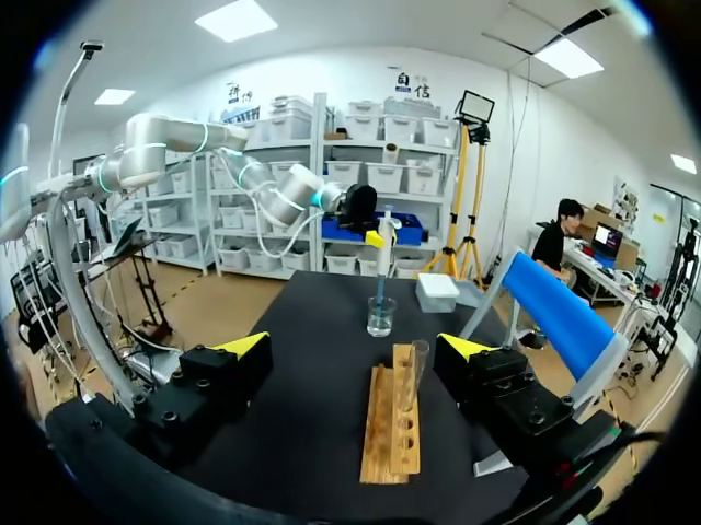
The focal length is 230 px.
real distance pixel (434,194) to pixel (472,163)	0.8 meters
farther target (pixel (387,426), pixel (320,147))	Pixel (320,147)
measured distance pixel (515,119) to pixel (320,147)	2.2 meters
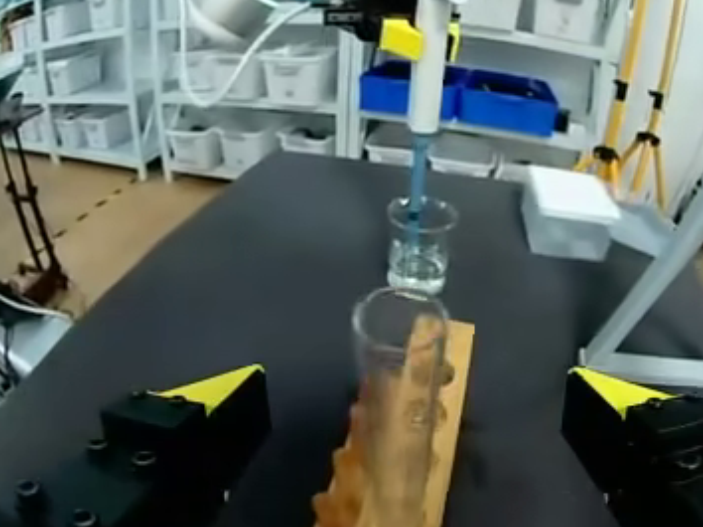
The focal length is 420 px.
real distance pixel (602,175) to pixel (219,251)	1.6 meters
farther target (pixel (219,251), pixel (654,38))	Pixel (654,38)
measured distance pixel (384,269) to pixel (227,323)	0.2 meters
